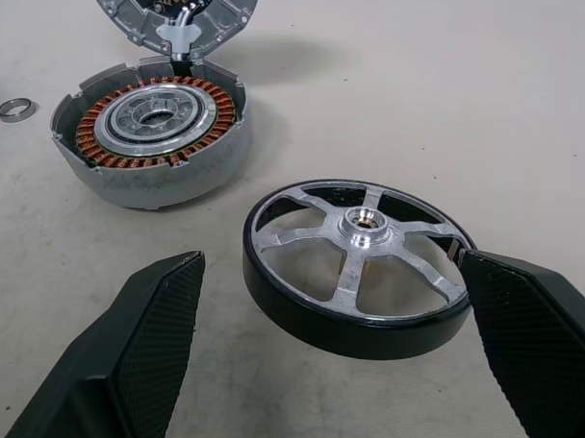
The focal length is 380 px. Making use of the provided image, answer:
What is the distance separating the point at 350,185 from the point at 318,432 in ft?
0.312

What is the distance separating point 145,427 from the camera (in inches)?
2.51

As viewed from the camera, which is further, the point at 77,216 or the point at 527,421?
the point at 77,216

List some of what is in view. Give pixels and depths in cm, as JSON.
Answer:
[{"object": "spoked rotor", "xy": [358, 265], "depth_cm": 12.3}]

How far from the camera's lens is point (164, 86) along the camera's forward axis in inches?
8.04

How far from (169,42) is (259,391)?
0.186 m

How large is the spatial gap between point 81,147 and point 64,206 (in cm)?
3.0

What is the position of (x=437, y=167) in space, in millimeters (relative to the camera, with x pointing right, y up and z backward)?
(74, 26, -194)

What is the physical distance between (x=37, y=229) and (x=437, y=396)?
0.587 ft

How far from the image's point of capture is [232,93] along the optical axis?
20.2 cm

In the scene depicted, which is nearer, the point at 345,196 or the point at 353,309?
the point at 353,309

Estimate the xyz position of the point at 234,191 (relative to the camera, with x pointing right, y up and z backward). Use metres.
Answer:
(-0.028, 0.013, -0.184)

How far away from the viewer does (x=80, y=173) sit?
16.9 cm

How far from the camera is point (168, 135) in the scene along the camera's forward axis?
0.578 feet

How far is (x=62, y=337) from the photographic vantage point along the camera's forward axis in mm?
137

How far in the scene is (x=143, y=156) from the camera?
0.169 meters

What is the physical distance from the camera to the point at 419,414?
0.393 ft

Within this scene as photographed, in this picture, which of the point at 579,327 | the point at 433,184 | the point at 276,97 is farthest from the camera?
the point at 276,97
